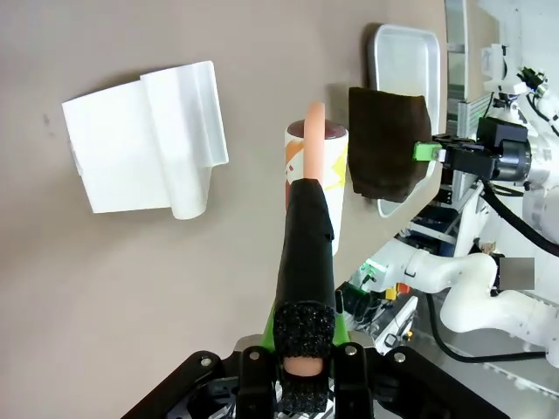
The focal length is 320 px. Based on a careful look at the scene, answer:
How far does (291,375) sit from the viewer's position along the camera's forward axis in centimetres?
9.7

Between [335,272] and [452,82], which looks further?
[452,82]

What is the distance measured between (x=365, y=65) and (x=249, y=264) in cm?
36.0

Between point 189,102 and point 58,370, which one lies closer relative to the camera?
point 189,102

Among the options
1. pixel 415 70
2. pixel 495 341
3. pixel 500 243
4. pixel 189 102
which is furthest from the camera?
pixel 500 243

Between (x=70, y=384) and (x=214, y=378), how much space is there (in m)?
0.319

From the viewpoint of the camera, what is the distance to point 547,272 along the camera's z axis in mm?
2755

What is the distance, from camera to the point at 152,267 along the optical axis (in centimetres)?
31.5

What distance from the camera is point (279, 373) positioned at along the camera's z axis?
0.097 m

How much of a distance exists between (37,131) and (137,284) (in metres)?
0.185

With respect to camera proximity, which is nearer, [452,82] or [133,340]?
[133,340]

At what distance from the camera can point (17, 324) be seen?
0.710 ft

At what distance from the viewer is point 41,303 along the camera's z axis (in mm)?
234

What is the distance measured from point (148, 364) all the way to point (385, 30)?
0.602 meters

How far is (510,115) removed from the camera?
1.154 feet

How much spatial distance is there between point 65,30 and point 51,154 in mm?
105

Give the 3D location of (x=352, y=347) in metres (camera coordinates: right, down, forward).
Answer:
(0.024, 0.044, 0.097)

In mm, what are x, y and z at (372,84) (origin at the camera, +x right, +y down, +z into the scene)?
(150, -210, 469)

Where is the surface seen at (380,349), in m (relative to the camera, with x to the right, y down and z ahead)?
(0.374, 0.504, 1.066)

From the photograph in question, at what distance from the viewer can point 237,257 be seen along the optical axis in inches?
15.65

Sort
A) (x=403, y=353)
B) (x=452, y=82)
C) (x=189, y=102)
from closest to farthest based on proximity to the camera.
(x=403, y=353) → (x=189, y=102) → (x=452, y=82)

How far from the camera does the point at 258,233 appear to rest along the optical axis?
1.343 ft

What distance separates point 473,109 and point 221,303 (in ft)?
6.155
